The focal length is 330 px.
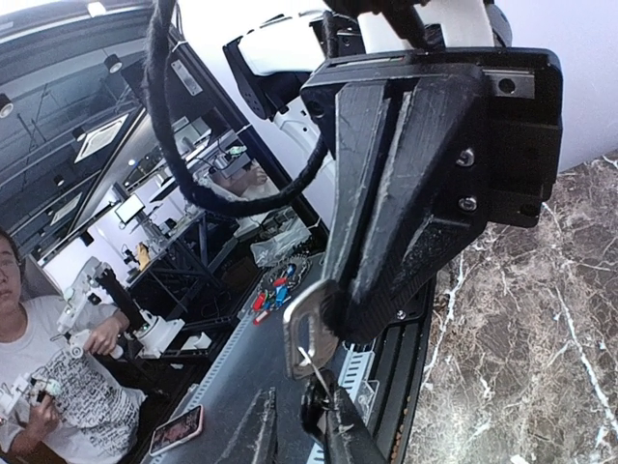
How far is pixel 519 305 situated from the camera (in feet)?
1.122

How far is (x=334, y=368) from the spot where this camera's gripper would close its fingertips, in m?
0.408

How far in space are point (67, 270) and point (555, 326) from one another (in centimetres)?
349.2

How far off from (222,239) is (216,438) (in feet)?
11.929

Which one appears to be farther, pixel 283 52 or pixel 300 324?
pixel 283 52

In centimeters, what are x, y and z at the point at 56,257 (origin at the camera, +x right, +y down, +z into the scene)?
(-235.2, 23.9, 260.0)

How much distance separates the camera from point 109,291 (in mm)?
836

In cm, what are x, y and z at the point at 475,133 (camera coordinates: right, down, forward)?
(5.3, -3.0, 8.7)

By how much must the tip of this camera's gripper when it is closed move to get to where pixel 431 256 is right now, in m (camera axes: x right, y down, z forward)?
(0.044, -0.044, 0.013)

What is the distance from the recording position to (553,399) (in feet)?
0.738

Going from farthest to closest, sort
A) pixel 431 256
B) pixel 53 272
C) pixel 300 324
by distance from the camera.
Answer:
pixel 53 272 → pixel 431 256 → pixel 300 324

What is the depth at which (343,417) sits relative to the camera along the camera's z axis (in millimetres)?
73

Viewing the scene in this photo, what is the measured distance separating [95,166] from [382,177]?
6.073 meters

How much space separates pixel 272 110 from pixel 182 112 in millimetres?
478

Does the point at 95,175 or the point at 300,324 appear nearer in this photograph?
the point at 300,324

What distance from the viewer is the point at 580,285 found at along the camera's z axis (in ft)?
0.963

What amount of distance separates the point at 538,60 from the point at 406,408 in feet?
1.236

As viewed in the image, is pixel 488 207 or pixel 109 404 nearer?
pixel 488 207

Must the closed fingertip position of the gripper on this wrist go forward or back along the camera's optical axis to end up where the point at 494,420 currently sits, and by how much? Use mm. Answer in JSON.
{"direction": "forward", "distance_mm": 161}

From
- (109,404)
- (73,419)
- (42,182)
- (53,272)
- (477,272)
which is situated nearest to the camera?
(477,272)

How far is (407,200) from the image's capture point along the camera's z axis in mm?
83

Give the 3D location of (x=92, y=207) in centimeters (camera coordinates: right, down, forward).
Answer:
(-351.2, -43.1, 483.9)

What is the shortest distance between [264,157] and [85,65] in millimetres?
3590

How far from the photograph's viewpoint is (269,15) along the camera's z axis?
0.547 metres

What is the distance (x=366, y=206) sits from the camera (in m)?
0.089

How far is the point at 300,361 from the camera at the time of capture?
0.079m

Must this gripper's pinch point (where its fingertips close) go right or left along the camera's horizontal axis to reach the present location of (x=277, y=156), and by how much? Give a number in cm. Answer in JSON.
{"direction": "left", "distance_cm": 5.1}
